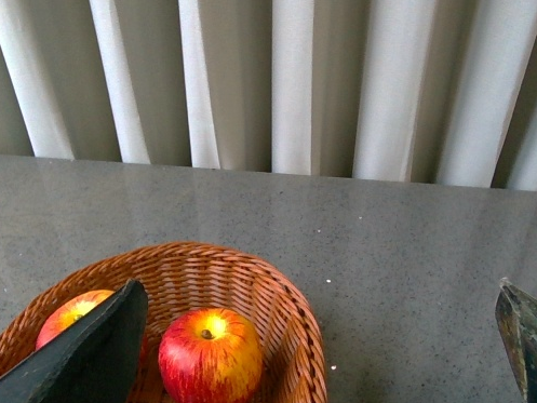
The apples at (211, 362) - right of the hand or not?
no
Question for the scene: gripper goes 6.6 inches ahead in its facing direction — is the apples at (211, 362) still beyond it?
no
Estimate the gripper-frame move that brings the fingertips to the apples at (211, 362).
left 2.1 inches, down 6.4 inches, forward 4.6 inches
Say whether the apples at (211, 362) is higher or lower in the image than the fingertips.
lower
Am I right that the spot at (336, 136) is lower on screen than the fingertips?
no
